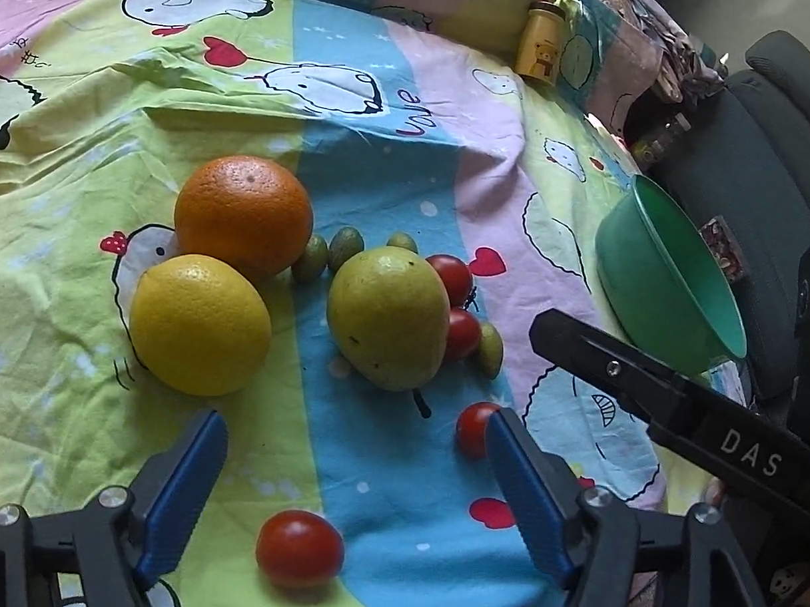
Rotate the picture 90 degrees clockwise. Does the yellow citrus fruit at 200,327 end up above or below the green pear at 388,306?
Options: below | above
above
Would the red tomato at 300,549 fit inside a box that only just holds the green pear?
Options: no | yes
yes
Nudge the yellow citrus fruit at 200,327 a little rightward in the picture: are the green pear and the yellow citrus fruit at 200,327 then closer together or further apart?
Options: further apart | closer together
closer together
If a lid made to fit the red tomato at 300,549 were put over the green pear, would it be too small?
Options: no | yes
yes
